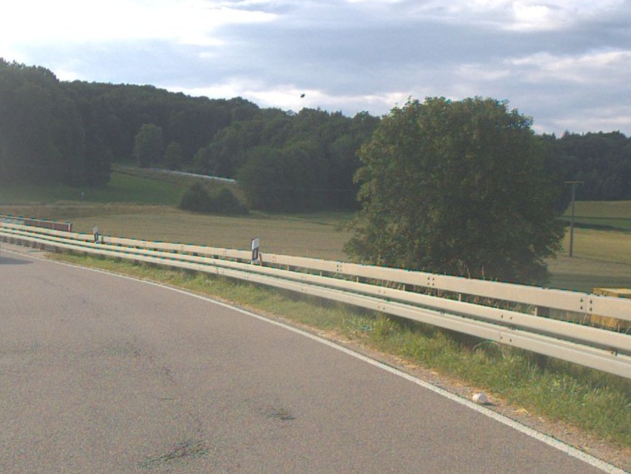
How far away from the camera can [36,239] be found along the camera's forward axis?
4474cm

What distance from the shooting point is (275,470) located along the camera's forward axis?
7222mm

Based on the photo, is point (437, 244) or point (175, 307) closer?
point (175, 307)

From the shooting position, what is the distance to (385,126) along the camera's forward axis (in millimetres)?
55363

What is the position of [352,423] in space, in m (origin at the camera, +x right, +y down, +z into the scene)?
(0.28, 1.38, 8.92)

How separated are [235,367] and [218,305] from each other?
9257 mm

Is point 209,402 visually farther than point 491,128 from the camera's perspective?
No

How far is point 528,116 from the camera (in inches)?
2157

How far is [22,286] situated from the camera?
87.8 feet

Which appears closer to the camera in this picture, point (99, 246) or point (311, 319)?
point (311, 319)

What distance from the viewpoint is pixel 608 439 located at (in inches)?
327

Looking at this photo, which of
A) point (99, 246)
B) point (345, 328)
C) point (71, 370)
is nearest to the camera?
point (71, 370)

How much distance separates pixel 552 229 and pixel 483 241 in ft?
10.6

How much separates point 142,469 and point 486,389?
4.44 m

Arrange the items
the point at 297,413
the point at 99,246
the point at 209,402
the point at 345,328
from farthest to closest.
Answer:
1. the point at 99,246
2. the point at 345,328
3. the point at 209,402
4. the point at 297,413

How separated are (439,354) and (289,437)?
4687mm

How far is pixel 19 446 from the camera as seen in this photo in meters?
7.86

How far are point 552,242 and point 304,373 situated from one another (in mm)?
45087

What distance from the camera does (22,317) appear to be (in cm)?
1887

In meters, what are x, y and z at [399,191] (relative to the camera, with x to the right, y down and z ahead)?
(4.25, -2.22, 58.88)

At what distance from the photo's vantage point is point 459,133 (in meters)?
53.7

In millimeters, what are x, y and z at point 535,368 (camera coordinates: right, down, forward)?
(2052, 1173, 10979)

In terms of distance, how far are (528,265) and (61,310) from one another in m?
37.1
